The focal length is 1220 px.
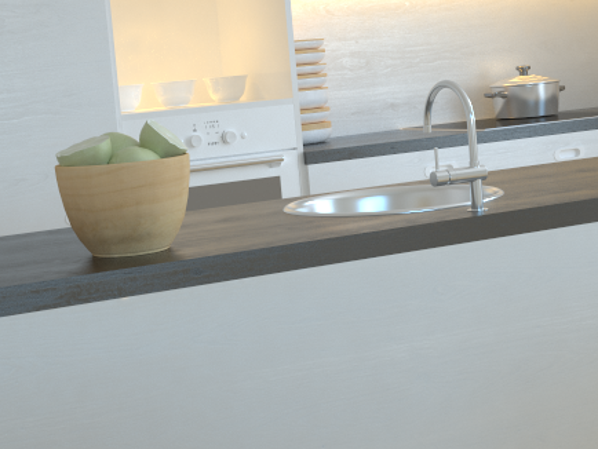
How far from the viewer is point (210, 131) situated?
12.0ft

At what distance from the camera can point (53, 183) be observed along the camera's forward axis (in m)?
3.46

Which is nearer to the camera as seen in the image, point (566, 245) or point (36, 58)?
point (566, 245)

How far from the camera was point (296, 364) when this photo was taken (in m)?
1.82

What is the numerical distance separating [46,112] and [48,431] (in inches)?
75.1

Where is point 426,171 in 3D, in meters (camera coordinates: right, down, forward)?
(0.41, -0.17, 3.99)

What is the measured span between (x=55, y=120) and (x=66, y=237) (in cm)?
141

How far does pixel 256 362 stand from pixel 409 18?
3.01 m

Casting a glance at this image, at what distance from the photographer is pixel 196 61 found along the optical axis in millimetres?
4232

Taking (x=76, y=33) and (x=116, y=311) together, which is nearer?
(x=116, y=311)

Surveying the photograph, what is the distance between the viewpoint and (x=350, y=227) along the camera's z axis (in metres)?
1.92

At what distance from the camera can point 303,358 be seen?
71.7 inches

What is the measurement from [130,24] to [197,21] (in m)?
0.25

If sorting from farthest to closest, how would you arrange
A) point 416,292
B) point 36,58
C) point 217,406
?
point 36,58
point 416,292
point 217,406

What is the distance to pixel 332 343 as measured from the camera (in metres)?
1.84

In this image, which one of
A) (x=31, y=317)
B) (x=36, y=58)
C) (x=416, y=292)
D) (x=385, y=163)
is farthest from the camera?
(x=385, y=163)

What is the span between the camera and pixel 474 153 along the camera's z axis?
1.99 meters

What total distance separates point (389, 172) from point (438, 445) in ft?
6.76

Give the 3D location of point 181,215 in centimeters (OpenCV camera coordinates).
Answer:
(-18, -1, 184)

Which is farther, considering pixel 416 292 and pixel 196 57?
pixel 196 57

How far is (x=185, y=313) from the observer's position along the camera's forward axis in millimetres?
1734

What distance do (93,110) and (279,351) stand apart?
6.08ft

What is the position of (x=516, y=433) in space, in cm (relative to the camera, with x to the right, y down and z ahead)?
(35, 34, 200)
